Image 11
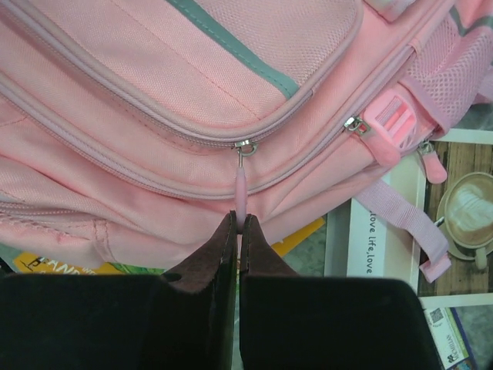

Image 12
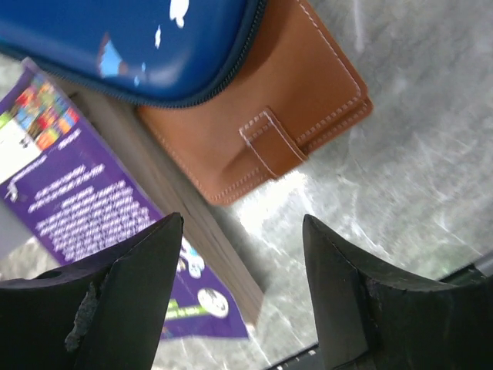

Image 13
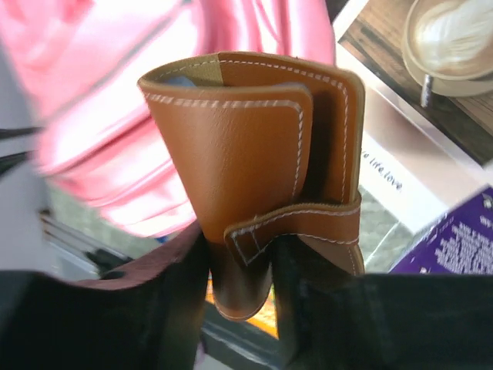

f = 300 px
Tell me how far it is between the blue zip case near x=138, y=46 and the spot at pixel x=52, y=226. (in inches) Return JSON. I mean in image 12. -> {"result_in": 6.3}
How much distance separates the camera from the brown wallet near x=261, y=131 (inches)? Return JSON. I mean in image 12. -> {"result_in": 6.0}
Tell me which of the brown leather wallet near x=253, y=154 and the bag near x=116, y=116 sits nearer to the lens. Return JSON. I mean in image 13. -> {"result": "brown leather wallet"}
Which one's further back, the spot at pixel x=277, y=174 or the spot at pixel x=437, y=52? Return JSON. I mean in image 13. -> {"result": "spot at pixel x=437, y=52"}
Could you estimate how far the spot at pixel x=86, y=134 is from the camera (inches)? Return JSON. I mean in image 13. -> {"result_in": 9.8}
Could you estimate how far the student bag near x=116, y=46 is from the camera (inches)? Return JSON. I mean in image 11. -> {"result_in": 4.9}
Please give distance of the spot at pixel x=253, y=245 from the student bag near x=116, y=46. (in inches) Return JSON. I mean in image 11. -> {"result_in": 3.9}
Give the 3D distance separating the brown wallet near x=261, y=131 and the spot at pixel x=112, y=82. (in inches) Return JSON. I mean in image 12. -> {"result_in": 2.8}
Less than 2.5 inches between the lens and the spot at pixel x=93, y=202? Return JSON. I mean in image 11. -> {"result": false}
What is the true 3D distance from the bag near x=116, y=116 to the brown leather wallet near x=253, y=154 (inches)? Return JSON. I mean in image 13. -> {"result_in": 7.9}
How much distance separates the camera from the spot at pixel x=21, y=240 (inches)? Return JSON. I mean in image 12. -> {"result_in": 8.8}
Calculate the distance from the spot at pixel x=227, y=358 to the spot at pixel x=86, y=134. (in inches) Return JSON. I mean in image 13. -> {"result_in": 15.6}
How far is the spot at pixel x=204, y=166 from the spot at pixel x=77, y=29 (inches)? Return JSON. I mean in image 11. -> {"result_in": 3.0}
